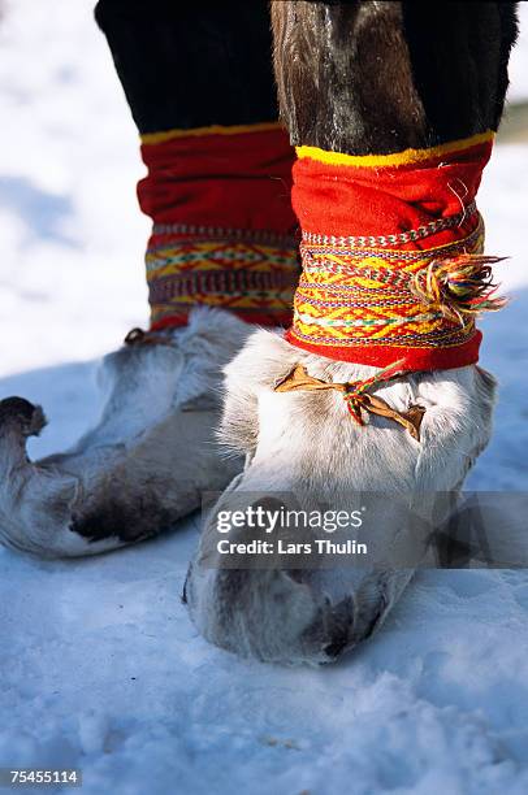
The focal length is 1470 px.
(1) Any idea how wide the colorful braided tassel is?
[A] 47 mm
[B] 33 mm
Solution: [A]
